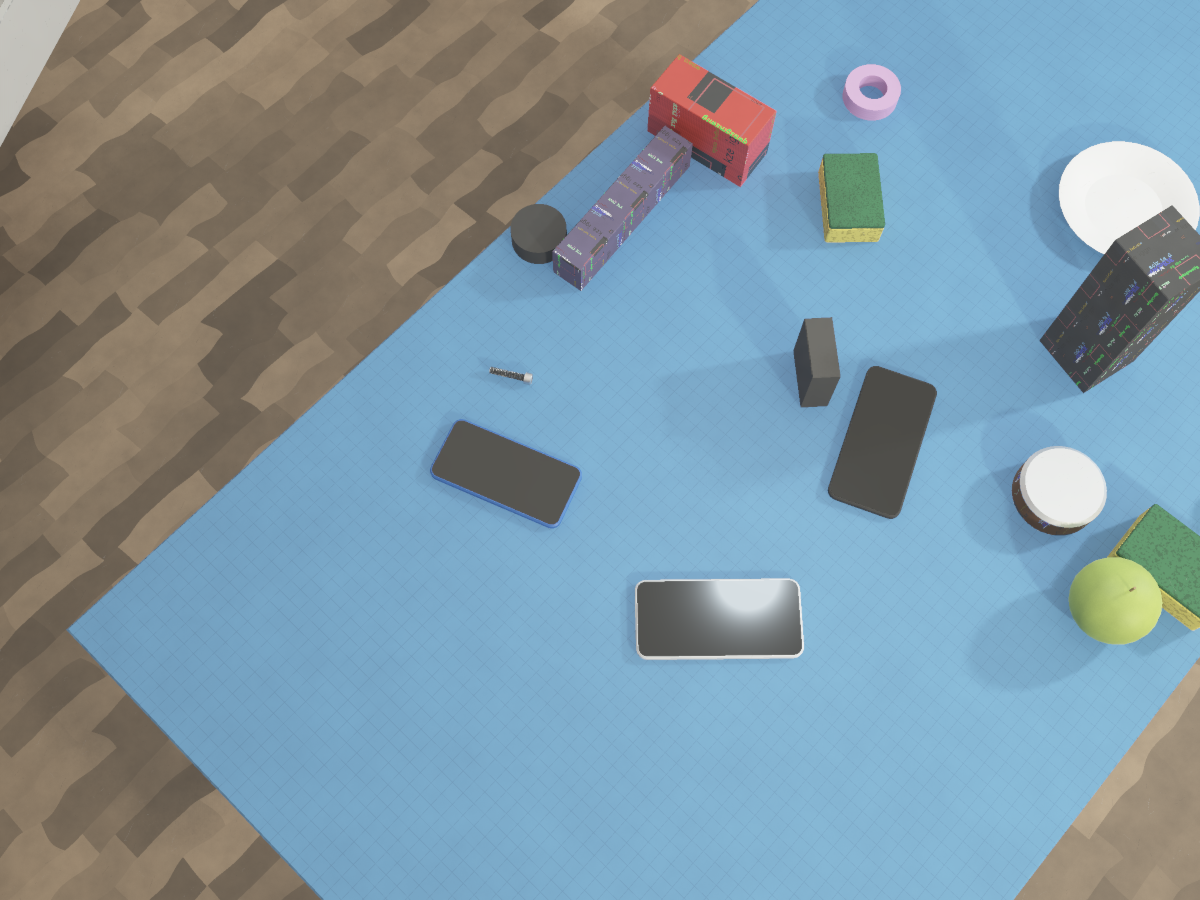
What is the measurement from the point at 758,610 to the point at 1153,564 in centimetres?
37.9

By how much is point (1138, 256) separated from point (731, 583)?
1.564ft

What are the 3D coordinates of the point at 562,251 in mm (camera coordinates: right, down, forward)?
(-39, -206, 1334)

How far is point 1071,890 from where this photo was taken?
1754mm

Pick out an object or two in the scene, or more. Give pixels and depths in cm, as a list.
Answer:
- bolt (513,375): 132.4 cm
- can (1059,490): 125.7 cm

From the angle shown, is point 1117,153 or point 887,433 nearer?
point 887,433

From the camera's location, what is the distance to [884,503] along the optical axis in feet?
4.195

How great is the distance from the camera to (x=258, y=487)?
128.7cm

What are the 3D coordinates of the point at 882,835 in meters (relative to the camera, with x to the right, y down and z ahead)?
(0.258, 0.352, 1.173)

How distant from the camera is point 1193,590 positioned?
122.0 centimetres

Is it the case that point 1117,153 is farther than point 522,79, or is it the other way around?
point 522,79

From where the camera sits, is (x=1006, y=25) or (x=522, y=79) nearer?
(x=1006, y=25)

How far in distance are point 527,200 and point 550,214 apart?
2.562 ft

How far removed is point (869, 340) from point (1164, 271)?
30.4cm

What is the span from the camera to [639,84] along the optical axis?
222.0 cm

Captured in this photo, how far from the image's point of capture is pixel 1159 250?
115.4 cm

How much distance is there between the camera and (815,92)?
57.60 inches

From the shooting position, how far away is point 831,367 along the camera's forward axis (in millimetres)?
1257
